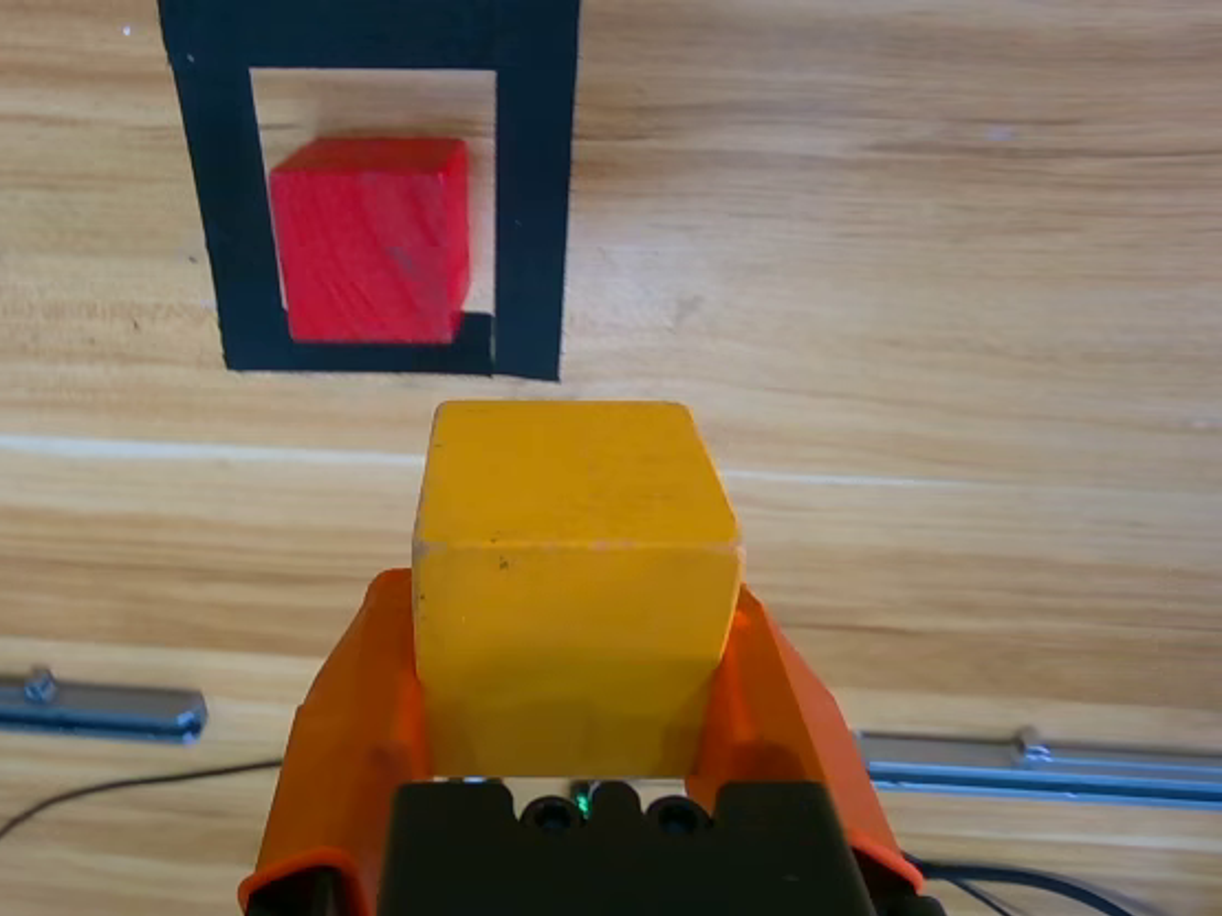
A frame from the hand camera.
the yellow block at <577, 555> breadth (cm): 4
